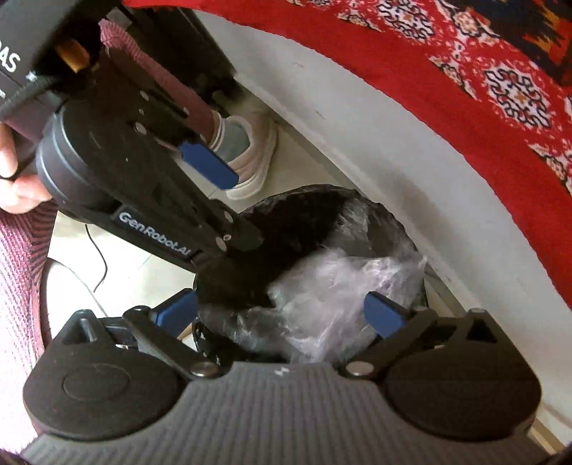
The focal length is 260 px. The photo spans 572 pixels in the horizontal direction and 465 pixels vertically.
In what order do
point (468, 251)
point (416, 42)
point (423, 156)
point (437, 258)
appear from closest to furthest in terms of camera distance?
point (416, 42), point (423, 156), point (468, 251), point (437, 258)

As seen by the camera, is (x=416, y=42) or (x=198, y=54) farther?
(x=198, y=54)

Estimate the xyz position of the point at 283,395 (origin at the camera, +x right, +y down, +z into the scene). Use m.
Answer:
(0.000, 0.035, 0.047)

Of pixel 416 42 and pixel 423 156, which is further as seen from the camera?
pixel 423 156

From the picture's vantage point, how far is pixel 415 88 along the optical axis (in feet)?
0.31

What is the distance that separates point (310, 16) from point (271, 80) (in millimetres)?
332

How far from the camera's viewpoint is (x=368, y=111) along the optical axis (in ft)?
0.75

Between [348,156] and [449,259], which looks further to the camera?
[348,156]

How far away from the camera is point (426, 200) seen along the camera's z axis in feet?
0.85

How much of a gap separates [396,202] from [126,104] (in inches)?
13.28

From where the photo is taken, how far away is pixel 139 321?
2.92 inches

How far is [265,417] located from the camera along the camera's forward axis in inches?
1.61

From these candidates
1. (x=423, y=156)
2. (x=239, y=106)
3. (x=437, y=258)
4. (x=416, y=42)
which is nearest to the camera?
(x=416, y=42)

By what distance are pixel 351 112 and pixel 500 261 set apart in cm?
21.6

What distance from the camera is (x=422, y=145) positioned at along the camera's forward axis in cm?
19.0

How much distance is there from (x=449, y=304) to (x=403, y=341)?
16.41 inches

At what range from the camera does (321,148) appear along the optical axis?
475 mm

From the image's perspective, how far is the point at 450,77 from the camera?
0.07 meters

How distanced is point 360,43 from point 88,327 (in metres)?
0.16

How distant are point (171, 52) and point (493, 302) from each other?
0.78 metres

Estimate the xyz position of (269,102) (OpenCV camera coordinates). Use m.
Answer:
(-0.029, -0.270, 0.528)

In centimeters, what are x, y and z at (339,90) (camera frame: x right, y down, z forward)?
(5.7, -14.0, 24.2)

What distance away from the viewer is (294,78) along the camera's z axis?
1.032ft
